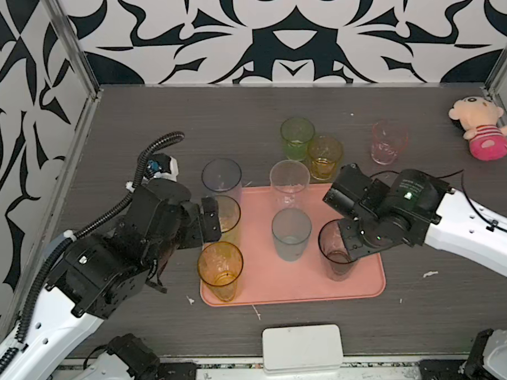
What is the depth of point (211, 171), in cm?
88.8
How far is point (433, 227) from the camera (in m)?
0.493
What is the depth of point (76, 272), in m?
0.464
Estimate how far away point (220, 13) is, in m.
1.104
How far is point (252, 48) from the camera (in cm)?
118.4
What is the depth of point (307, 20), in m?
1.123
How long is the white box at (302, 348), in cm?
14.7
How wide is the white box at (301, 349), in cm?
7.7
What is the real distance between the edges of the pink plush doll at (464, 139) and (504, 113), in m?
0.139
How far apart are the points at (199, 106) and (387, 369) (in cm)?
82.1
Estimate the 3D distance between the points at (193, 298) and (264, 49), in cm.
67.1
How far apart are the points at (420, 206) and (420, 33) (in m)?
0.777
